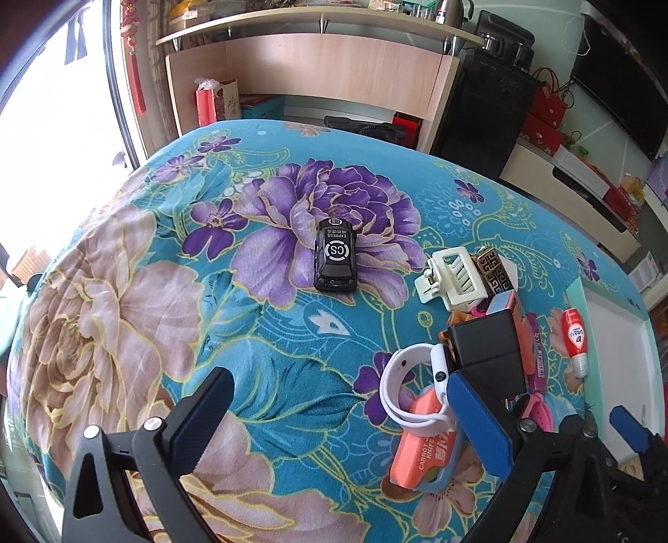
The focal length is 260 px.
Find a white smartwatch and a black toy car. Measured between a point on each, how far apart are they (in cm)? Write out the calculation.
White smartwatch: pixel (437, 423), depth ~ 11.2 cm
Black toy car: pixel (335, 274), depth ~ 18.2 cm
Difference in the image plane ~ 9.6 cm
Depth difference = 18.2 - 11.2 = 7.0 cm
Straight-line distance = sqrt(difference in the image plane**2 + depth difference**2) = sqrt(9.6**2 + 7.0**2) = 11.9 cm
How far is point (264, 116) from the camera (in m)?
1.182
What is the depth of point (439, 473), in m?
0.116
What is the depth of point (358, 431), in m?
0.140
